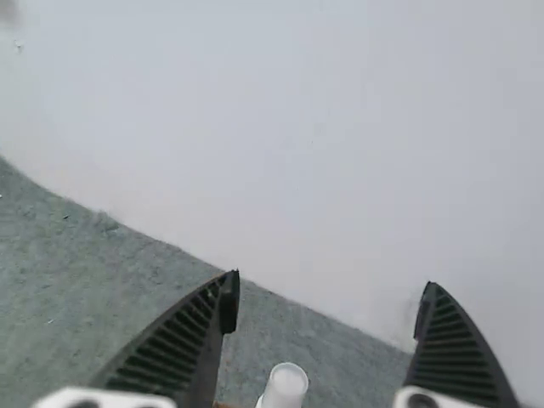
From this vantage point, how far off is the spot at pixel (125, 208)? Don't use digits.
Forty-seven centimetres.
How far back from the lens is the spot at pixel (523, 164)? Don't use digits.
Twenty-eight centimetres.
Need to know if the spot at pixel (400, 226) is further from the camera than the spot at pixel (175, 347). Yes or no?
Yes.
Tell me how far into the scene the spot at pixel (70, 16) sits, measured from the camera. Don't use digits.
Thirty-nine centimetres.
Please verify whether the lens is less than 80 centimetres from the spot at pixel (118, 53). Yes or no?
Yes.
What's the distance to the spot at pixel (521, 12) from the camera position? Don't use digits.
Twenty-five centimetres.
What's the straight distance from the spot at pixel (521, 12) over to the spot at pixel (523, 164)? Don't use digits.
Ten centimetres.
